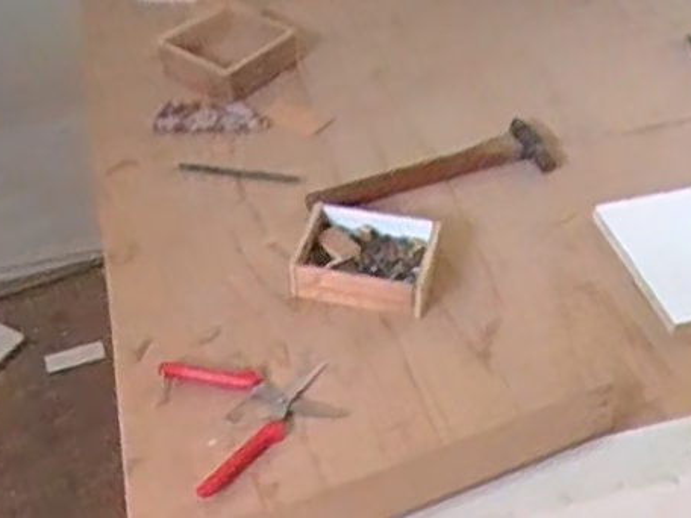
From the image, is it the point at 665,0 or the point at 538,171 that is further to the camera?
the point at 665,0

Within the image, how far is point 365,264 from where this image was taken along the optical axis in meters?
0.933

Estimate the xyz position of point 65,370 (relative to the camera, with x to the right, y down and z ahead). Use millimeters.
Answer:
(-566, 225, 1823)

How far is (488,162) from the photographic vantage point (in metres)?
1.069

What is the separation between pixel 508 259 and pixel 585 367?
0.532ft

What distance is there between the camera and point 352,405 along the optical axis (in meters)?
0.835

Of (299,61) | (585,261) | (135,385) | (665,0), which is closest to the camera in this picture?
(135,385)

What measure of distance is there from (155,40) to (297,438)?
0.628m

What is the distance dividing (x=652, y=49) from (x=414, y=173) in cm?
46.8

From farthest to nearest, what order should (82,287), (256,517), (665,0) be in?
(82,287) > (665,0) > (256,517)

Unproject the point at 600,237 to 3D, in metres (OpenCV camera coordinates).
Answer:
(0.281, -0.024, 0.978)

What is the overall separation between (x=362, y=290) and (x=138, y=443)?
26.7 centimetres

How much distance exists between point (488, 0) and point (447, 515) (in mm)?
885

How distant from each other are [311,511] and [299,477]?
38mm

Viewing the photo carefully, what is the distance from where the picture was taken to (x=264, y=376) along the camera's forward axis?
2.816 feet

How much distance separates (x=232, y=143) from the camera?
1.112 m

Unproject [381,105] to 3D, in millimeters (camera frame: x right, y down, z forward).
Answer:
(45, -196, 1139)

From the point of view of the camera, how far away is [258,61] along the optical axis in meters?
1.136

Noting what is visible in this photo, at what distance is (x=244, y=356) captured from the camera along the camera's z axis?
0.883m

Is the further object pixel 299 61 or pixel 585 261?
pixel 299 61

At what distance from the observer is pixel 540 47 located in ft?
4.265

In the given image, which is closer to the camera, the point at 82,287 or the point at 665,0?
the point at 665,0

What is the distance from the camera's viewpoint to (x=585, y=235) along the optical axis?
0.981 metres
